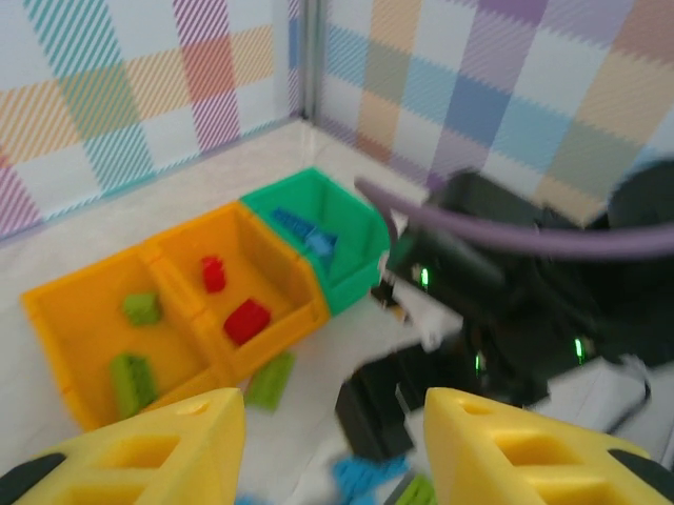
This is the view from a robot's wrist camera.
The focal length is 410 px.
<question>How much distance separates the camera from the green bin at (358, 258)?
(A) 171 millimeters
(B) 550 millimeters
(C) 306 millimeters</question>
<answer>(B)</answer>
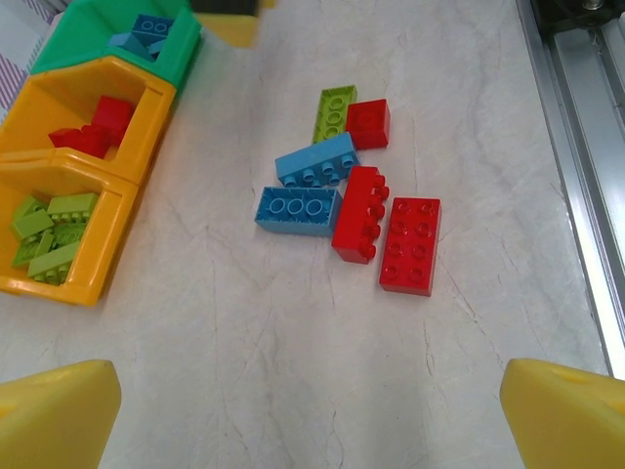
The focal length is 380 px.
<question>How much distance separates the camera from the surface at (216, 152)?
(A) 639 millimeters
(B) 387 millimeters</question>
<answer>(B)</answer>
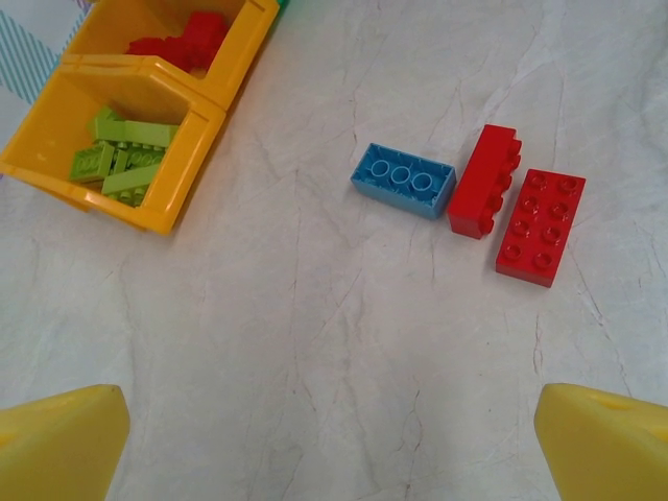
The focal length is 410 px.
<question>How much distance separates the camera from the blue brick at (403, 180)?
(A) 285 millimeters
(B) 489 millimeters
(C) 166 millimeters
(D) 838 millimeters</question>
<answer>(A)</answer>
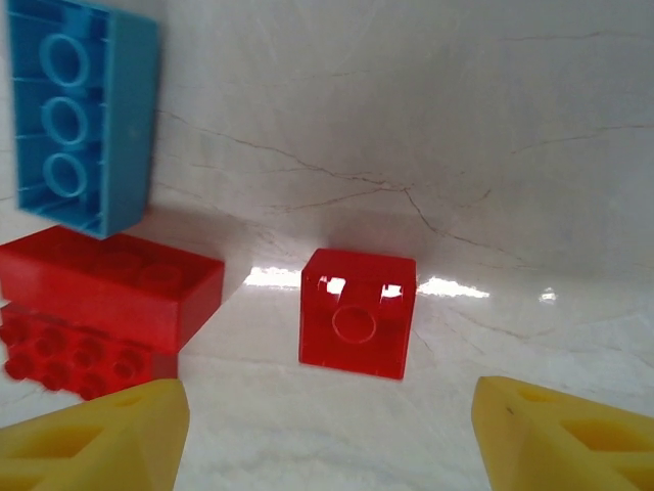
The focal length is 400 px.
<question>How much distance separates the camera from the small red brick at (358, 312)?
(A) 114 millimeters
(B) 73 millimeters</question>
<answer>(A)</answer>
